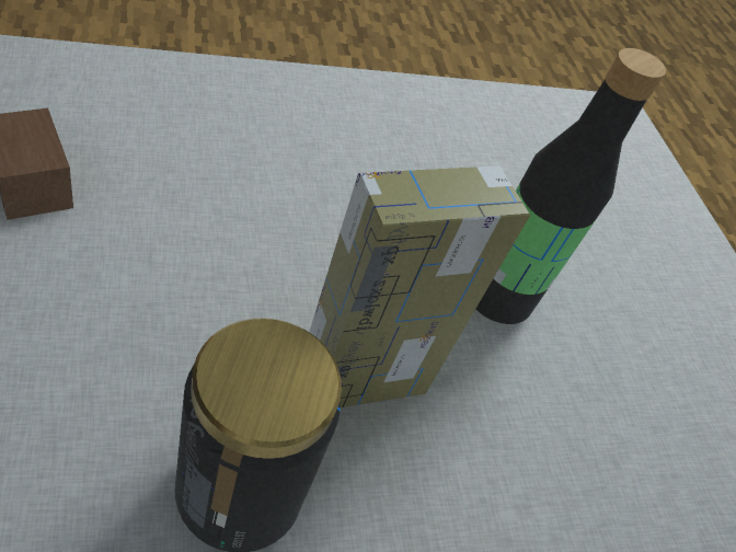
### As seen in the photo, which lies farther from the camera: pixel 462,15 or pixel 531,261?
pixel 462,15

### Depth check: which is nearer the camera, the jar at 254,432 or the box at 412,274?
the jar

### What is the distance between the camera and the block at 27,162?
0.526 m

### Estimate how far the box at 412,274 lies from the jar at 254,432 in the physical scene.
0.130 m

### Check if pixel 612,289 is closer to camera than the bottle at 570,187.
nope

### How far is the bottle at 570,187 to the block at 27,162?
0.393 m

